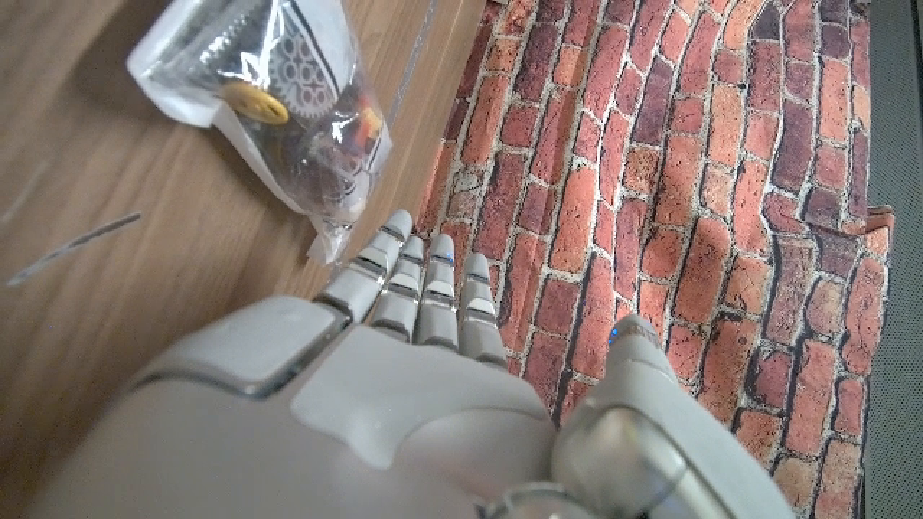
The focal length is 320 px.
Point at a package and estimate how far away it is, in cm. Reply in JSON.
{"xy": [245, 65], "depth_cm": 11.2}
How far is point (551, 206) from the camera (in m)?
0.560
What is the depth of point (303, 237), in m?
0.233
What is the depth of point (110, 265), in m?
0.113
